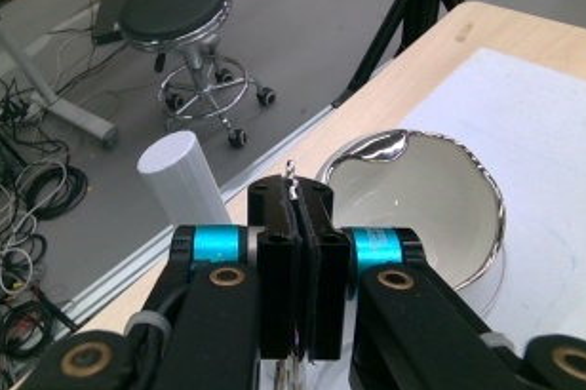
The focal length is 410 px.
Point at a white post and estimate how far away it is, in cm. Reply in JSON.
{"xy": [183, 179], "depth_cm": 12.0}
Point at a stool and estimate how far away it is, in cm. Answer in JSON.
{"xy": [172, 12], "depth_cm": 109.1}
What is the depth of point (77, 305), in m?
1.15
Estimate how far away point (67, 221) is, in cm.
133.6
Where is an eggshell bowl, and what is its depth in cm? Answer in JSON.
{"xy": [425, 200], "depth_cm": 32.8}
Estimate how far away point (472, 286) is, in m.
0.32
